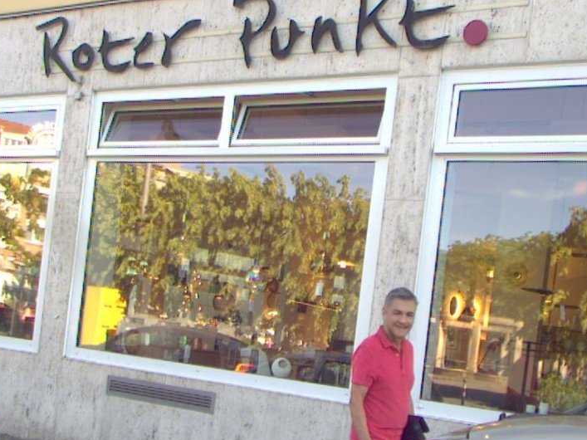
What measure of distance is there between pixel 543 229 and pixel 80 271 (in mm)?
6462

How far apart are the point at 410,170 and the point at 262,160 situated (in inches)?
55.0

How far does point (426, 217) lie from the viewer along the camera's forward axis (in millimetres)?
6516

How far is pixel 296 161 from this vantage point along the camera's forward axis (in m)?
7.19

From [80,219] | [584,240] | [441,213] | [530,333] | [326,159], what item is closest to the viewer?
[441,213]

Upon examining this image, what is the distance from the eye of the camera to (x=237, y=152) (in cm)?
741

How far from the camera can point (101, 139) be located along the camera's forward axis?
329 inches

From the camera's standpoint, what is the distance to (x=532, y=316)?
37.1ft

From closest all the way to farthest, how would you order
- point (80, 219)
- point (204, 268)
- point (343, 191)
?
point (80, 219)
point (343, 191)
point (204, 268)

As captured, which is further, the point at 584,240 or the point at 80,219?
the point at 584,240

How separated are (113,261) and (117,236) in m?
0.27

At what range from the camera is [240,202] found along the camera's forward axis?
673 inches

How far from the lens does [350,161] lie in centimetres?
693

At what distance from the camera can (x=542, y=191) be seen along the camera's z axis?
11.6 metres

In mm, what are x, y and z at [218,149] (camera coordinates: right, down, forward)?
(-683, -593, 7584)

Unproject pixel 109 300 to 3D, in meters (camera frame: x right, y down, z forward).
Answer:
(-1.95, 0.82, 8.54)

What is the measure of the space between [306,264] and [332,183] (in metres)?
1.38

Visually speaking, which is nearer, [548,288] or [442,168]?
[442,168]

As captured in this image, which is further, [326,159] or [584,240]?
[584,240]

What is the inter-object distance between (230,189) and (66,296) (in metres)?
7.73

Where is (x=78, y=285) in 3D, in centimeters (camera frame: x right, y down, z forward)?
(-216, 63, 813)

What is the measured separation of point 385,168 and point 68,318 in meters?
3.56

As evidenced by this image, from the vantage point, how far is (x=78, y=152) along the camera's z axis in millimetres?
8341
